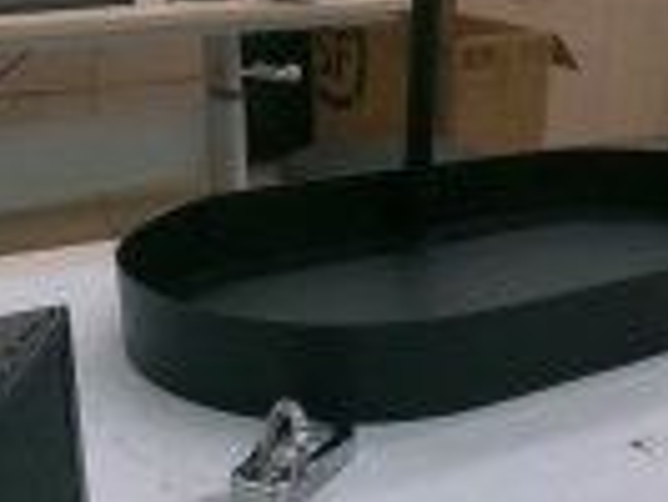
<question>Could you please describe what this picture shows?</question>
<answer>A black, round-ended tray with an upright post stands on a pale surface near a shiny metallic object, with a cardboard box and a desk in the background.</answer>
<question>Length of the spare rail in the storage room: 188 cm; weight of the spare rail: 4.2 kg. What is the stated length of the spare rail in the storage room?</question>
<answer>The stated length of the spare rail is 188 cm.</answer>
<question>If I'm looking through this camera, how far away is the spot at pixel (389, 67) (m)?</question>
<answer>The depth of the spot at pixel (389, 67) is 2.393 meters.</answer>
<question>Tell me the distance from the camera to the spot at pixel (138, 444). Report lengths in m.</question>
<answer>The spot at pixel (138, 444) appears at a camera distance of 0.293 meters.</answer>
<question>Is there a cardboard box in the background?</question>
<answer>Yes, there is.</answer>
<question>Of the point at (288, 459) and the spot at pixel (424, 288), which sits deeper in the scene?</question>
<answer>Between the point at (288, 459) and the spot at pixel (424, 288), the object deeper in the scene is the spot at pixel (424, 288).</answer>
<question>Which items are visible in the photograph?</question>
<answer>Black tray, shiny metallic object, dark object at the left edge, cardboard box, desk.</answer>
